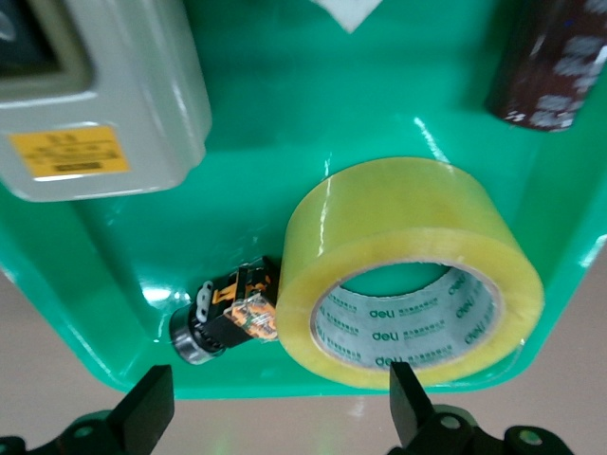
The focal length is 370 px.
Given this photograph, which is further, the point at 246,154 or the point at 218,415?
the point at 218,415

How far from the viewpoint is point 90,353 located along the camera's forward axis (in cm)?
20.7

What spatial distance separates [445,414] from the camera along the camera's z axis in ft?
0.351

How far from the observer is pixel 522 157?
0.160 meters

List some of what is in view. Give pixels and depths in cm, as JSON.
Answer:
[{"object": "yellow label", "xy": [71, 151], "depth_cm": 10.4}, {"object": "white printed core", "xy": [408, 275], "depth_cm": 20.9}, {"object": "green tray", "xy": [285, 124], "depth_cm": 15.2}, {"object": "dark cylinder", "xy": [555, 66], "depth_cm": 11.1}]

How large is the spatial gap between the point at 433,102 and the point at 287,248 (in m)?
0.086

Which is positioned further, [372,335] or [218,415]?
[218,415]

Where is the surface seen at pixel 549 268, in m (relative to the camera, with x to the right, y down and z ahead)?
(0.113, 0.017, 0.169)

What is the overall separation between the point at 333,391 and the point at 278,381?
1.42 inches

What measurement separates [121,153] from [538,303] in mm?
161

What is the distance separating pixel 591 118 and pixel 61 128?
6.85 inches

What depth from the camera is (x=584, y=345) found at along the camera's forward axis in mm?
250

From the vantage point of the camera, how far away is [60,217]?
172 millimetres

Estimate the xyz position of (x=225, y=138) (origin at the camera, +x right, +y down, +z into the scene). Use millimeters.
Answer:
(-35, -40, 157)

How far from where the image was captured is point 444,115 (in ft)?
0.487

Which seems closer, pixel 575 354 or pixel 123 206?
pixel 123 206

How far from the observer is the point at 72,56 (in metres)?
0.088

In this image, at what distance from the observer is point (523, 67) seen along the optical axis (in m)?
0.116
